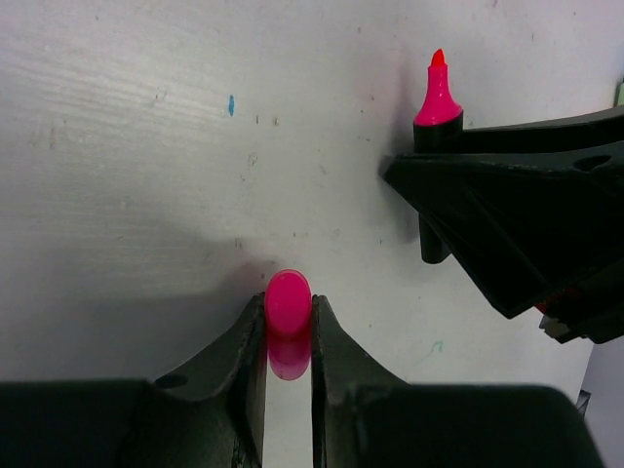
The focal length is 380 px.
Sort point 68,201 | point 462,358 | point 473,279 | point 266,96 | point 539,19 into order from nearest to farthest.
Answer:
1. point 68,201
2. point 266,96
3. point 473,279
4. point 539,19
5. point 462,358

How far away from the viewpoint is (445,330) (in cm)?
26.4

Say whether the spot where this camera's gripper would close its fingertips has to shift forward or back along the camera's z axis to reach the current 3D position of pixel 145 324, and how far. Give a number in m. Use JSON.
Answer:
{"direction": "back", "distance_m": 0.025}

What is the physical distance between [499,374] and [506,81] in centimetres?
26.8

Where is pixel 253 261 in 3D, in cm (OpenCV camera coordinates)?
(-2.5, 0.9, 14.5)

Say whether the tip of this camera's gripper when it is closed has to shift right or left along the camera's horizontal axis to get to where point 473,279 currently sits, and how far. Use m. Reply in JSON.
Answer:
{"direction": "right", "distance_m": 0.072}

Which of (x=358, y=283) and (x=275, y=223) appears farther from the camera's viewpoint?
(x=358, y=283)

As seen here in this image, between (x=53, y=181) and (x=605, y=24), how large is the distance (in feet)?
1.438

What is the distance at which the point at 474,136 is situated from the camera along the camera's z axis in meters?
0.168

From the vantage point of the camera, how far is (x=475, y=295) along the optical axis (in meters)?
0.285

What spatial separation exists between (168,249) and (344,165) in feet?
0.267

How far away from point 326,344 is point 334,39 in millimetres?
115

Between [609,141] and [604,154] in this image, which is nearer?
[604,154]

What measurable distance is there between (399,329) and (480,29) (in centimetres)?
17.5

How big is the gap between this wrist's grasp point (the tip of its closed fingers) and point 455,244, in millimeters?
71

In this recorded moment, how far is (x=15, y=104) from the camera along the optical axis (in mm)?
89

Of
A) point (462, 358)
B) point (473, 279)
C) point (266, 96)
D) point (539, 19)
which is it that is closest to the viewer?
point (266, 96)

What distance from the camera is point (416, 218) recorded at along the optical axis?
21.0 centimetres

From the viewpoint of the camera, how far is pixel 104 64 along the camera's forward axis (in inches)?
3.91

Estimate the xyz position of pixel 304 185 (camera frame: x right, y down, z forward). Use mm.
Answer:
(-5, -21, 153)

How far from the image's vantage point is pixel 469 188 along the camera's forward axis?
14.7 centimetres

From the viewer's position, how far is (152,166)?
11.3 cm

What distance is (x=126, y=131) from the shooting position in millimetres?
106

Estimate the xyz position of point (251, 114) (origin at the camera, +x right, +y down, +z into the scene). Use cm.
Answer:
(-2.3, -4.2, 13.0)

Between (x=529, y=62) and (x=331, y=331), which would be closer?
(x=331, y=331)

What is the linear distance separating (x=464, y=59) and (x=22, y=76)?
19.9 centimetres

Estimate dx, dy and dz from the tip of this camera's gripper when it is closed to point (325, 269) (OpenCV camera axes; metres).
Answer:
(0.011, -0.010, 0.024)
